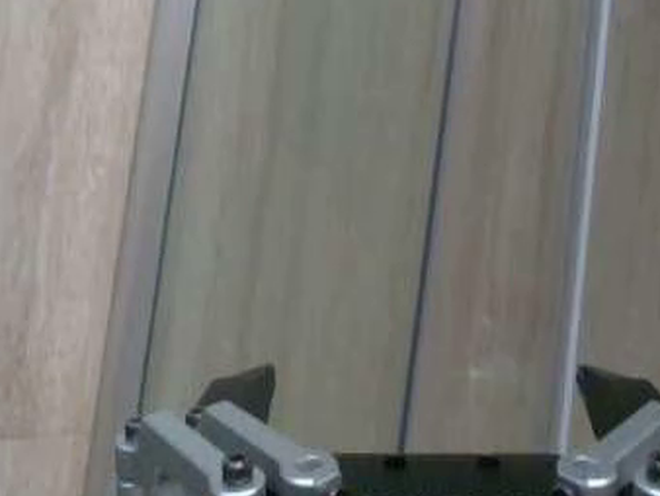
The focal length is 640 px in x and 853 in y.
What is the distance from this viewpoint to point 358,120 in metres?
0.497

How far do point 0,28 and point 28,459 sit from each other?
1.038 feet

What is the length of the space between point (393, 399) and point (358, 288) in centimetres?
7.2

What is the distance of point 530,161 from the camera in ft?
1.295

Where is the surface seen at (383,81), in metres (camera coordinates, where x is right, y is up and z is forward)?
(0.042, 0.096, 0.479)

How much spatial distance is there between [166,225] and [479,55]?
38.2 cm

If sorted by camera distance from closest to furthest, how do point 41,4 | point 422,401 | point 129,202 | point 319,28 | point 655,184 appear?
point 422,401 → point 319,28 → point 41,4 → point 129,202 → point 655,184

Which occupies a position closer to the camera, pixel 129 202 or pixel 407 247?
pixel 407 247

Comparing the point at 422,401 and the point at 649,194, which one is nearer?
the point at 422,401

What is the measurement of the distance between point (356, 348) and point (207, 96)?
0.302m

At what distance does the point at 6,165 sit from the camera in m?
0.627

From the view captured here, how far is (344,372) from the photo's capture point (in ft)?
1.563

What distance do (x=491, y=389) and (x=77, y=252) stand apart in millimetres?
457

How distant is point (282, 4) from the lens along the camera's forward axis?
60.2 centimetres

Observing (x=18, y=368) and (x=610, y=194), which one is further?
(x=610, y=194)

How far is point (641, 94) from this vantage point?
1122mm

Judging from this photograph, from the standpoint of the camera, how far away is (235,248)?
1.988 ft

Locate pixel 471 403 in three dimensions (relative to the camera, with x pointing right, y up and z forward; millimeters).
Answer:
(92, -74, 406)

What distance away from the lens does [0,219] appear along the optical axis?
63.2cm

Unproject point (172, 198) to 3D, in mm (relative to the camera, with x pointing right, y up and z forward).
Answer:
(-160, 40, 679)

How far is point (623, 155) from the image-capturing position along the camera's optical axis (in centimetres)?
113.5

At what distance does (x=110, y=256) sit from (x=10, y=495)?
0.634 ft

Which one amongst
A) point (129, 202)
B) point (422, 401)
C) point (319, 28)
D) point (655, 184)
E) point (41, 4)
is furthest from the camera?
point (655, 184)
